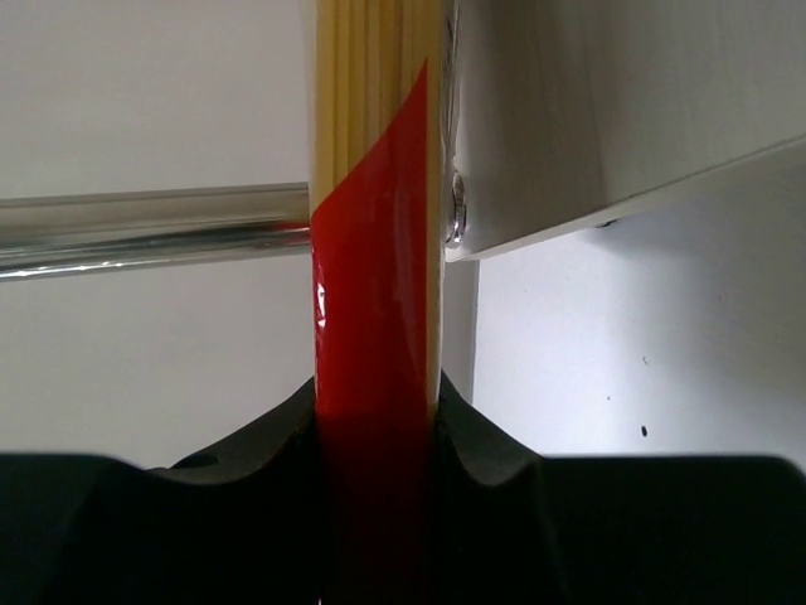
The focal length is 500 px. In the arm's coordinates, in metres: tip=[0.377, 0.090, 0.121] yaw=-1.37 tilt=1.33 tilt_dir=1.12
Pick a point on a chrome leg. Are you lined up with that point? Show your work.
Chrome leg: at (153, 230)
Spot straight below the gripper: (671, 331)
Gap right in the image ≈ -0.035 m
Gap up in the image ≈ 0.038 m
Image right, in the arm's axes = (cos(yaw), sin(yaw)) = (cos(-1.37), sin(-1.37)) = (0.199, -0.980)
Image up, in the arm's axes = (-sin(yaw), cos(yaw)) = (0.980, 0.199)
Move = gap right * image right + gap up * image up = -0.035 * (0.199, -0.980) + 0.038 * (0.980, 0.199) = (0.030, 0.042) m
New position = tip + move = (0.377, 0.090) + (0.030, 0.042) = (0.407, 0.132) m
Distance to move = sqrt(0.030^2 + 0.042^2) = 0.052 m
Lined up (within 0.02 m)? 0.052 >= 0.02, so no
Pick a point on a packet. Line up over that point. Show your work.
Packet: at (375, 290)
Spot straight below the gripper: (671, 331)
Gap right in the image ≈ 0.050 m (measured in the arm's xy plane; from this camera angle, the point appears left of the landing spot)
Gap up in the image ≈ 0.034 m
Image right, in the arm's axes = (cos(yaw), sin(yaw)) = (cos(-1.37), sin(-1.37)) = (0.199, -0.980)
Image up, in the arm's axes = (-sin(yaw), cos(yaw)) = (0.980, 0.199)
Move = gap right * image right + gap up * image up = 0.050 * (0.199, -0.980) + 0.034 * (0.980, 0.199) = (0.043, -0.042) m
New position = tip + move = (0.377, 0.090) + (0.043, -0.042) = (0.420, 0.048) m
Distance to move = sqrt(0.043^2 + (-0.042)^2) = 0.060 m
Lined up before moving (within 0.02 m)? 0.060 >= 0.02, so no
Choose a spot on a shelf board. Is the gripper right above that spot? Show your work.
Shelf board: at (605, 114)
Spot straight below the gripper: (671, 331)
Gap right in the image ≈ 0.042 m (measured in the arm's xy plane; from this camera angle, the point appears left of the landing spot)
Gap up in the image ≈ 0.067 m
Image right, in the arm's axes = (cos(yaw), sin(yaw)) = (cos(-1.37), sin(-1.37)) = (0.199, -0.980)
Image up, in the arm's axes = (-sin(yaw), cos(yaw)) = (0.980, 0.199)
Move = gap right * image right + gap up * image up = 0.042 * (0.199, -0.980) + 0.067 * (0.980, 0.199) = (0.074, -0.028) m
New position = tip + move = (0.377, 0.090) + (0.074, -0.028) = (0.451, 0.062) m
Distance to move = sqrt(0.074^2 + (-0.028)^2) = 0.079 m
Lined up (within 0.02 m)? 0.079 >= 0.02, so no
